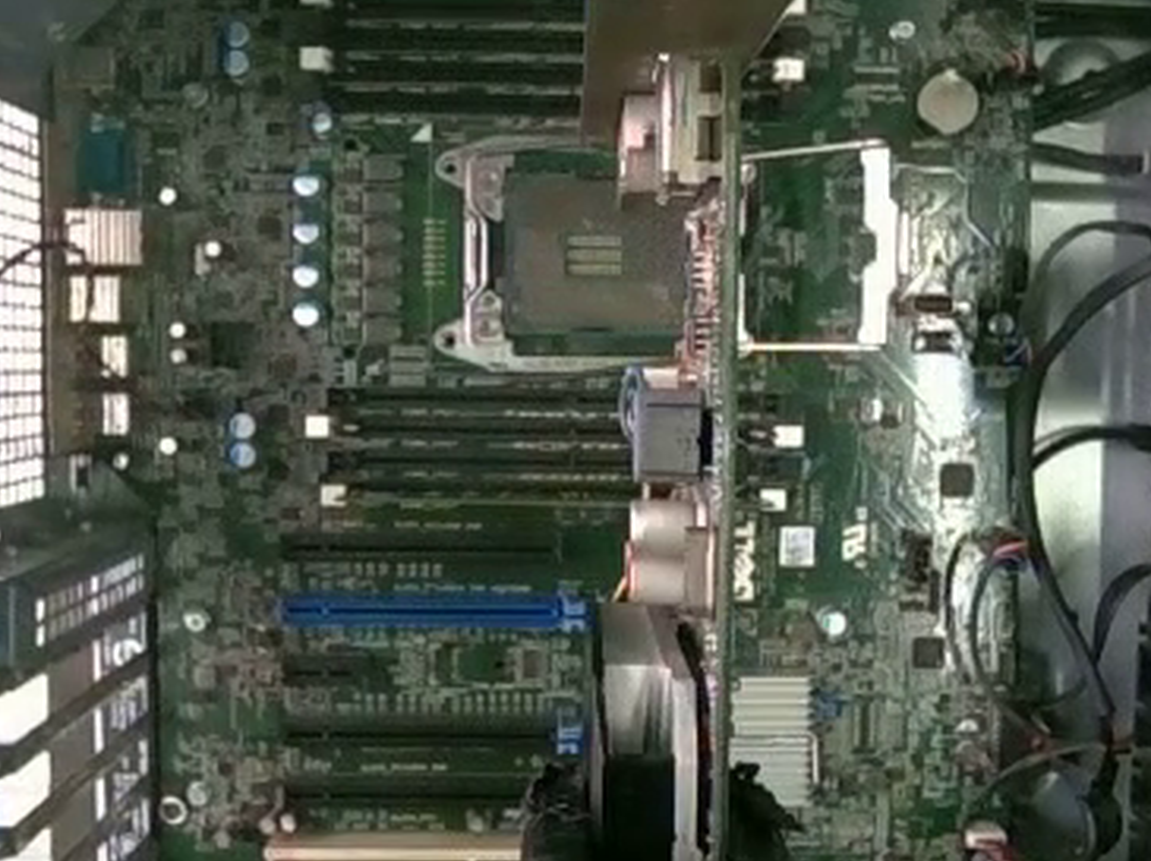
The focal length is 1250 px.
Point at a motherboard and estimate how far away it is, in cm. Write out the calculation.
Pixel: (383, 339)
Opposite edges: (106, 457), (1001, 429)
Size in pixels = √((1001 - 106)² + (457 - 429)²) = 895 px
Physical size ≈ 29.0 cm
Depth = focal length · physical size / size in pixels = 1250 · 29.0 / 895 = 40.5 cm
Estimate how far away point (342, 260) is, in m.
0.400
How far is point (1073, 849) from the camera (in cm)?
41.0
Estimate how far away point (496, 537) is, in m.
0.406
